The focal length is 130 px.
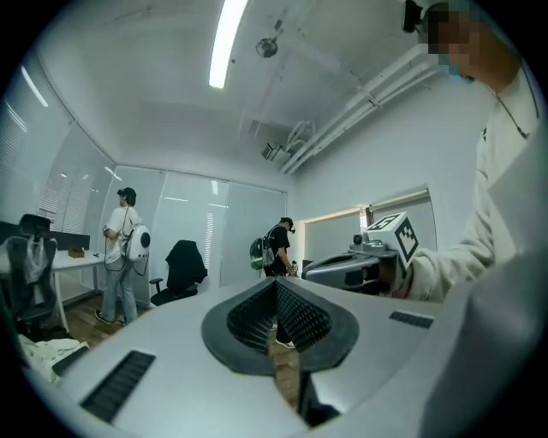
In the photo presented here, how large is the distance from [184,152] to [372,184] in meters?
2.95

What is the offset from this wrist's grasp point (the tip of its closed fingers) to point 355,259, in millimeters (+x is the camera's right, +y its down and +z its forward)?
(115, 10, 61)

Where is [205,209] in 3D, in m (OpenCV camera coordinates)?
(-1.113, -0.142, 1.956)

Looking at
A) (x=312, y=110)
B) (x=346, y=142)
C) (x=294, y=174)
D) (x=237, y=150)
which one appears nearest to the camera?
(x=346, y=142)

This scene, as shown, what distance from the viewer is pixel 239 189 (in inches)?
88.18

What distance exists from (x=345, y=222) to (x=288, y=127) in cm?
222.1

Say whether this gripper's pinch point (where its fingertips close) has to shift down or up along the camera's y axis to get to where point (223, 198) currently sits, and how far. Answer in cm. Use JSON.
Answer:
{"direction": "up", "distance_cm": 39.3}

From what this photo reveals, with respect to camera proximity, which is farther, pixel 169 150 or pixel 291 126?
pixel 291 126

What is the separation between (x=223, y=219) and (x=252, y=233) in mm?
547

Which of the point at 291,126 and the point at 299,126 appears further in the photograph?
the point at 291,126

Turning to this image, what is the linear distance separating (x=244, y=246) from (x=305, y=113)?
8.719ft

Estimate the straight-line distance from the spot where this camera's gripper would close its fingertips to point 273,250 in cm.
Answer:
146.5

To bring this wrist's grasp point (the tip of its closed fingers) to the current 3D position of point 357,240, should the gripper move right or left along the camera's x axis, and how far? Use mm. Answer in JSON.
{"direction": "right", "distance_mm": 142}

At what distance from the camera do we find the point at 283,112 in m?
2.05

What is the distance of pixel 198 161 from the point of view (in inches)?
78.81

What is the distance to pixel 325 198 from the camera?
195.9cm

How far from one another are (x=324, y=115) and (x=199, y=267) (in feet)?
9.86

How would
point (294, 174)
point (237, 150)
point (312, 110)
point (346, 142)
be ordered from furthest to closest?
point (294, 174) > point (237, 150) > point (312, 110) > point (346, 142)

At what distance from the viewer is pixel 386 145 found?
43.01 inches

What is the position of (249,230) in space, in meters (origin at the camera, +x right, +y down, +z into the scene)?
(-0.424, 0.219, 2.181)

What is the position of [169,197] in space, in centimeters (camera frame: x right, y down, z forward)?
(-169.4, -33.4, 173.2)

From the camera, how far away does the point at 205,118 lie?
2.12m

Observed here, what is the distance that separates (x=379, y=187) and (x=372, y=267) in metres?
1.52

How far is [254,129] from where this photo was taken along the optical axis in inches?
100.07

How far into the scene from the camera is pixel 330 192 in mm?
1895

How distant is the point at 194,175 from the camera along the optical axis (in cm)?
195.4

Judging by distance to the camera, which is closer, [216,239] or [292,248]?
[216,239]
